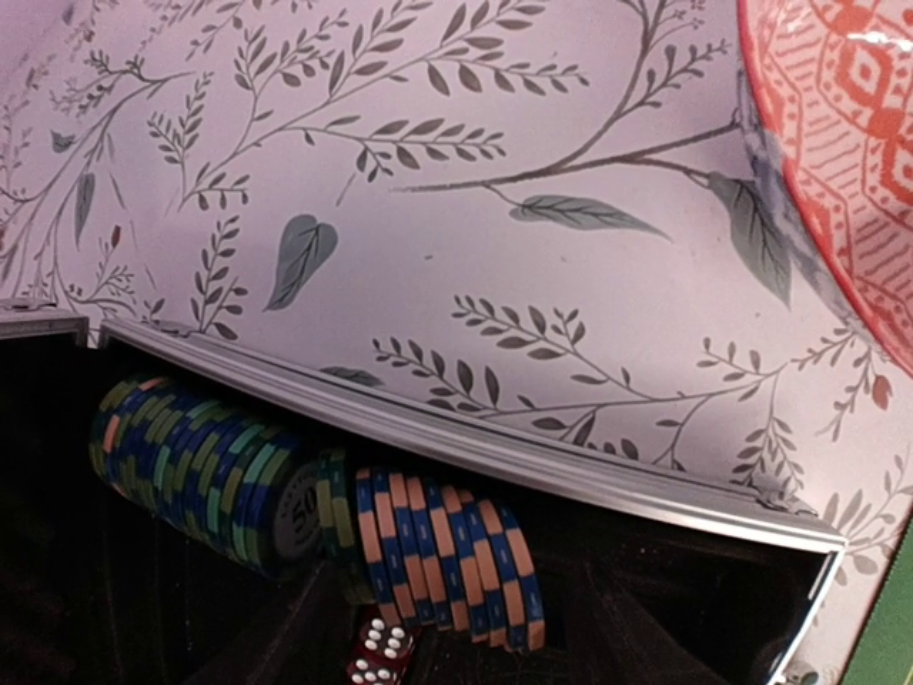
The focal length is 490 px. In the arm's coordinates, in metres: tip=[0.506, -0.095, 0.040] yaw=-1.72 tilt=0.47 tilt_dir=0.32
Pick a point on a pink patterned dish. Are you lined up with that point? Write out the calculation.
Pink patterned dish: pixel (829, 63)
Spot straight below the gripper: (483, 517)
Gap right in the picture ≈ 0.098 m
Gap up in the picture ≈ 0.124 m
Picture right, in the arm's axes = (cos(yaw), sin(yaw)) = (cos(-1.72), sin(-1.72)) = (-0.149, -0.989)
Picture up, in the arm's axes = (-sin(yaw), cos(yaw)) = (0.989, -0.149)
Move = gap right × picture right + gap up × picture up = 0.098 × (-0.149, -0.989) + 0.124 × (0.989, -0.149) = (0.108, -0.115) m
Goal = tip + move = (0.506, -0.095) + (0.108, -0.115) = (0.614, -0.210) m
Distance to move = √(0.108² + (-0.115)²) = 0.158 m
Lined up (within 0.02 m)? 0.158 ≥ 0.02, so no
